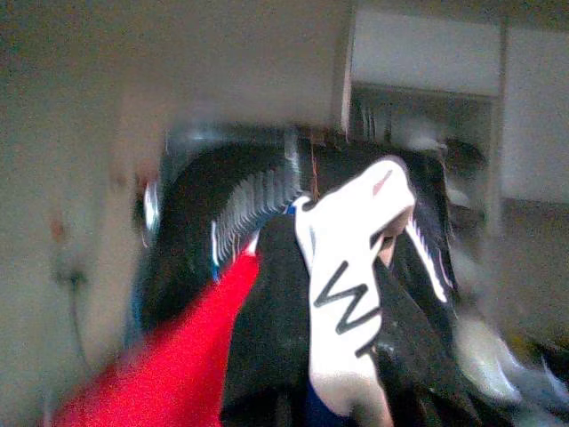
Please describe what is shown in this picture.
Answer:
The picture shows a white, fabric-like item with a black zigzag marking between dark gripper-like parts, with a red shape to the left and blurred pale walls and shelving behind.
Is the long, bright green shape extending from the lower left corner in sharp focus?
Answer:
That shape is red, and it is blurred.
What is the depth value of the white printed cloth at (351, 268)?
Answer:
6.5 centimetres
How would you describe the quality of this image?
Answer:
The image is dim, grainy and noticeably blurred.
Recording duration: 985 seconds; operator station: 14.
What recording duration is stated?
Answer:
The stated recording duration is 985 seconds.
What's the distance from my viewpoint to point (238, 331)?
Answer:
6.4 centimetres
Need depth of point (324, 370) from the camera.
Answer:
5.7 centimetres
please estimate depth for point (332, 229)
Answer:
7.3 centimetres
